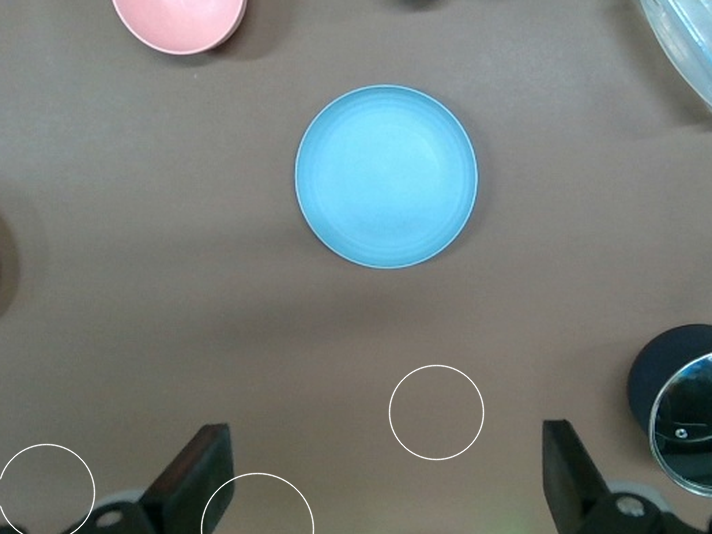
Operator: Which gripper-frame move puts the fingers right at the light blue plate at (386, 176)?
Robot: 2.8 centimetres to the left, then 7.7 centimetres up, then 43.9 centimetres forward
